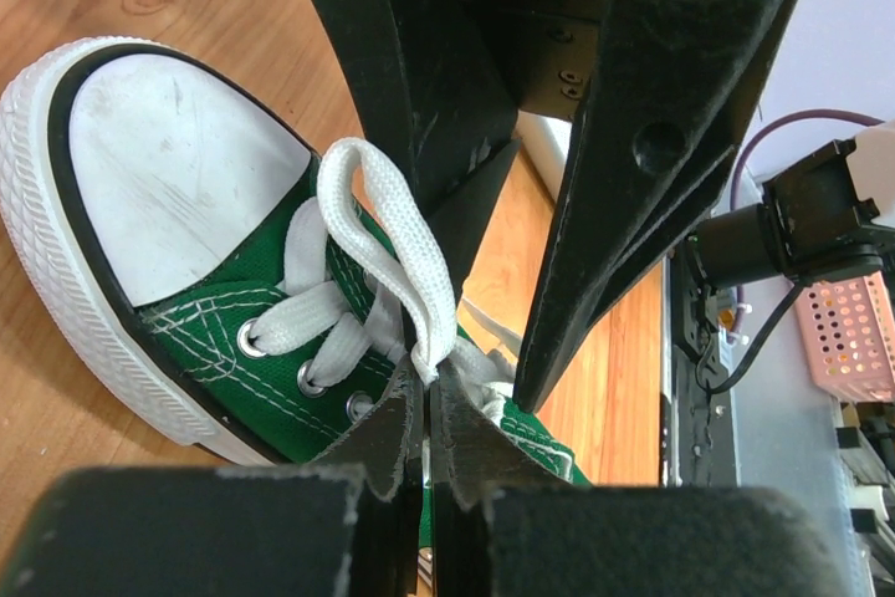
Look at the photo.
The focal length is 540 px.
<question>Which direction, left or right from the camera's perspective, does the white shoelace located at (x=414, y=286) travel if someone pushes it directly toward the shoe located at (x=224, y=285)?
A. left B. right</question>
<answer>A</answer>
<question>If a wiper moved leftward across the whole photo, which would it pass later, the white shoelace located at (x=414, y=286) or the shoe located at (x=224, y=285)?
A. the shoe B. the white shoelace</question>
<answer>A</answer>
